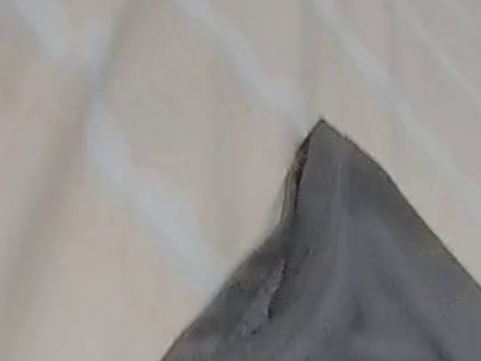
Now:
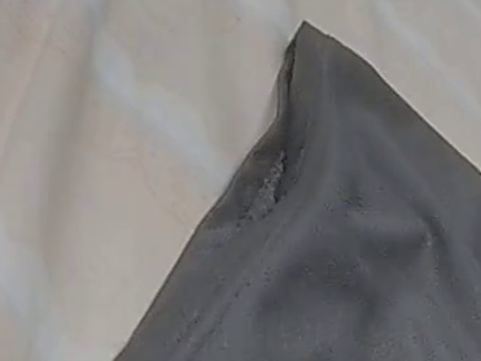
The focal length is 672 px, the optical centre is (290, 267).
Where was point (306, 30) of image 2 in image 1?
[322, 128]
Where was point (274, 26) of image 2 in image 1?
[288, 120]
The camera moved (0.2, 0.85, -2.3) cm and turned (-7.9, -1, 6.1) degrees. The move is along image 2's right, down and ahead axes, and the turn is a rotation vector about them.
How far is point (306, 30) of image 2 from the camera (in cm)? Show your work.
Same point in image 1: (322, 128)
Lens distortion: too large to triangulate
Depth: about 23.7 cm
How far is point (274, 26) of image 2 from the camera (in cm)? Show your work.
Same point in image 1: (288, 120)
Lens distortion: too large to triangulate
Depth: about 24.2 cm
